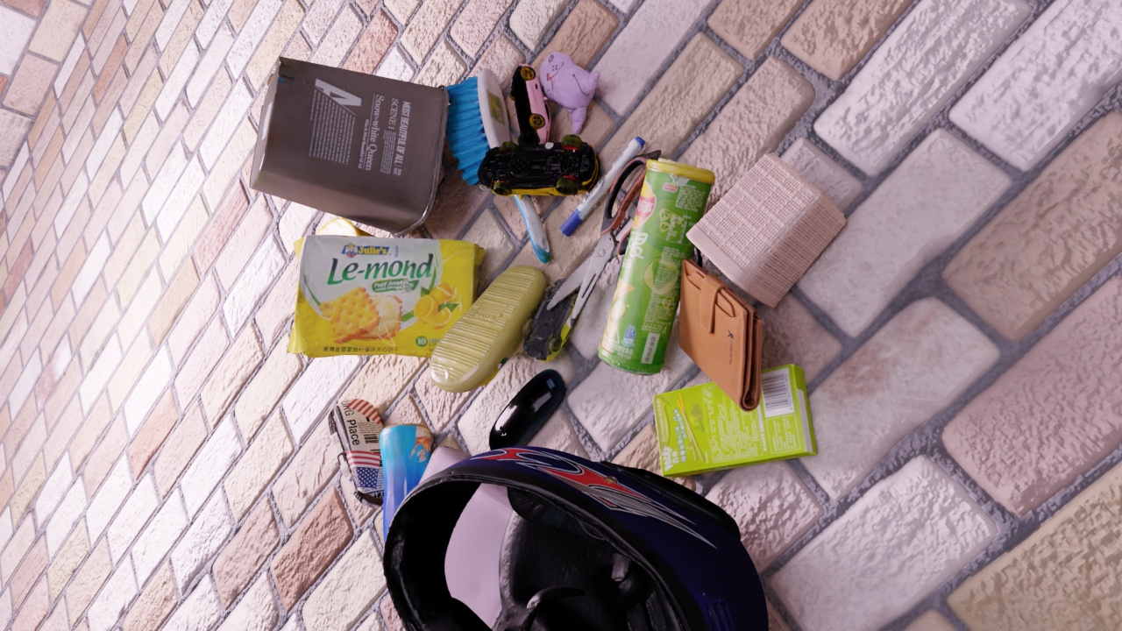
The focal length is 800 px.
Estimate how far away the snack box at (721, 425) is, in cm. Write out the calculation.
Edges: (656, 433), (809, 407)
True span across the line of sight ≈ 15.2 cm
Span in pixels = √((809 − 656)² + (433 − 407)²) = 155 px
Distance from the camera = focal length × true span / span in pixels = 800 × 15.2 / 155 = 78.5 cm
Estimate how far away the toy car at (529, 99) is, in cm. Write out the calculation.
Edges: (521, 64), (537, 145)
True span across the line of sight ≈ 10.6 cm
Span in pixels = √((537 − 521)² + (145 − 64)²) = 83 px
Distance from the camera = focal length × true span / span in pixels = 800 × 10.6 / 83 = 102.2 cm
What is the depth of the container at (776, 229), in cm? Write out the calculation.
Edges: (812, 184), (728, 279)
True span across the line of sight ≈ 12.1 cm
Span in pixels = √((812 − 728)² + (279 − 184)²) = 127 px
Distance from the camera = focal length × true span / span in pixels = 800 × 12.1 / 127 = 76.2 cm
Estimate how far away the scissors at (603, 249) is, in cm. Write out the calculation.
Edges: (657, 151), (564, 324)
True span across the line of sight ≈ 22.3 cm
Span in pixels = √((657 − 564)² + (324 − 151)²) = 196 px
Distance from the camera = focal length × true span / span in pixels = 800 × 22.3 / 196 = 91.0 cm
